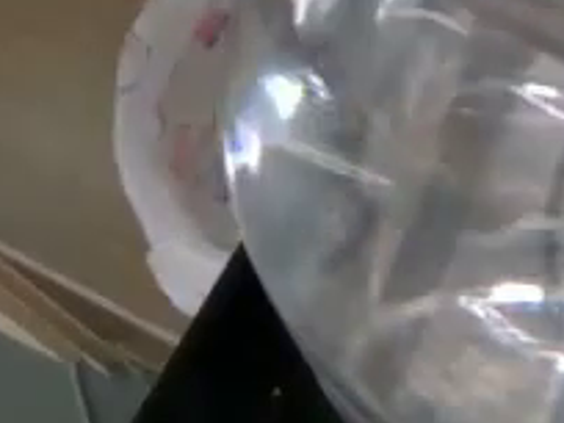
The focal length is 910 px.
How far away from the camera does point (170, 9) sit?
2.104ft

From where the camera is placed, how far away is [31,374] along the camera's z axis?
1.459 metres

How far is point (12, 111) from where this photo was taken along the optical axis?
72.4cm

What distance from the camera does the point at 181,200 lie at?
555mm

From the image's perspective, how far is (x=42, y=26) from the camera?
762mm

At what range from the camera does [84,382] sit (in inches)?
55.84

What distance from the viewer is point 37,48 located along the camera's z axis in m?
0.751
